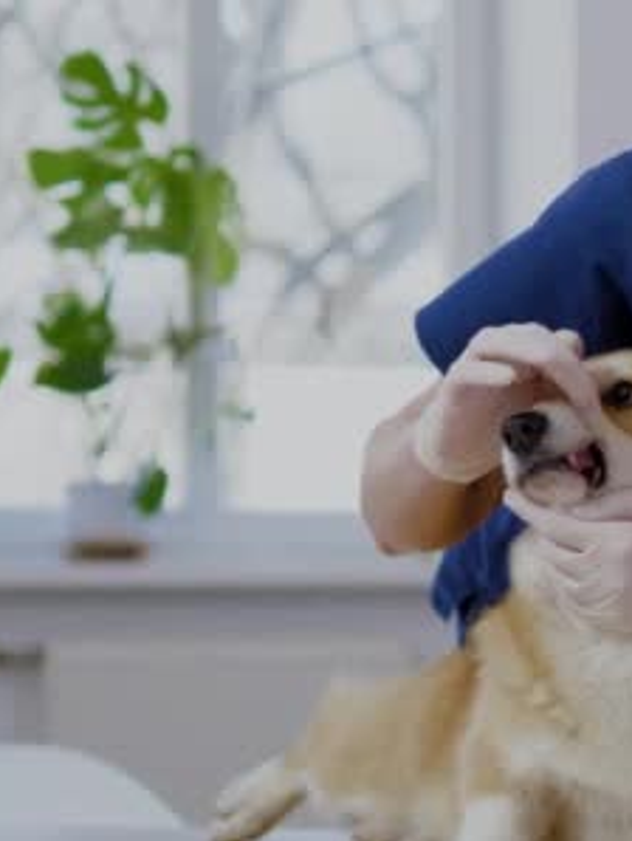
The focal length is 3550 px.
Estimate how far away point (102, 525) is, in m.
4.99
